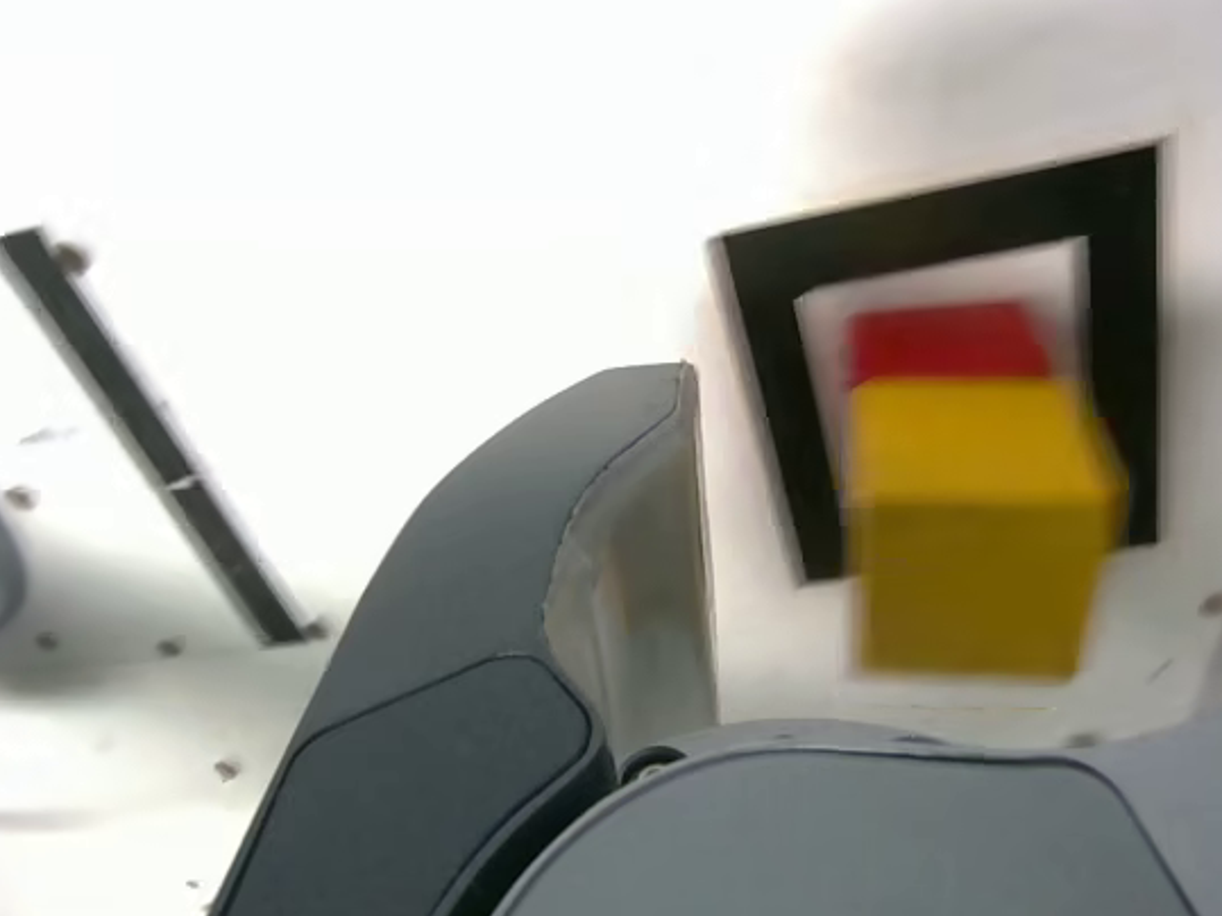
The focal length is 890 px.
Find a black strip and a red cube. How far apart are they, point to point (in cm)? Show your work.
Black strip: at (150, 438), depth ≈ 26.3 cm
Red cube: at (946, 343), depth ≈ 19.0 cm
Offset in the image plane ≈ 21.7 cm
Depth offset = 26.3 - 19.0 = 7.3 cm
Straight-line distance = sqrt(offset in the image plane^2 + depth offset^2) = sqrt(21.7^2 + 7.3^2) = 22.9 cm
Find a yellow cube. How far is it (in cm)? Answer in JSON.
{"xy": [976, 524], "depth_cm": 14.5}
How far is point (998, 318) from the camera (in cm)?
19.6
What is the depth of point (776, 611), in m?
0.26
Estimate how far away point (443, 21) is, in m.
0.19
